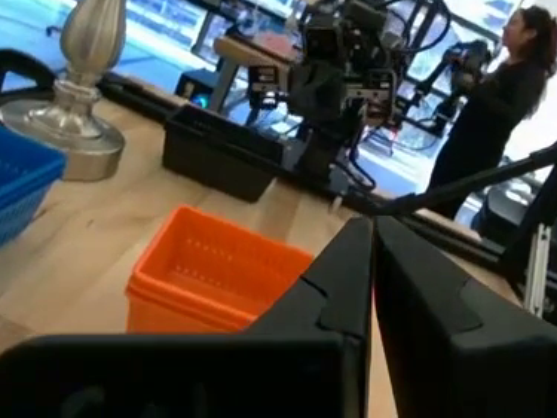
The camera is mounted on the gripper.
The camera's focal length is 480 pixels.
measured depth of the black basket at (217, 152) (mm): 609
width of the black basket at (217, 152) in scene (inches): 6
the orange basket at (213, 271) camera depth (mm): 388
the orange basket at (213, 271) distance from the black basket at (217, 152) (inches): 10
